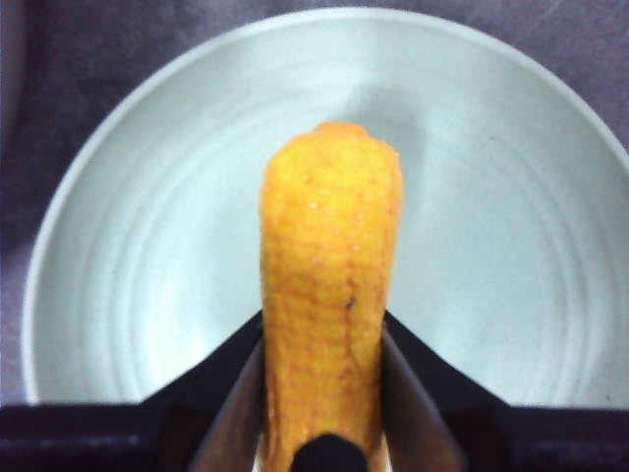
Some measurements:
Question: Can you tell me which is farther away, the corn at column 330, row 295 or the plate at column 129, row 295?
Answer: the plate

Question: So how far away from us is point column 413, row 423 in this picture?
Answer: 3.6 in

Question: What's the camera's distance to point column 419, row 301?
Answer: 6.4 in

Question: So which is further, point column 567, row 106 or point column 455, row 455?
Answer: point column 567, row 106

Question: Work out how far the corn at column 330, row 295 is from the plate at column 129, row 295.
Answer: 3.6 in

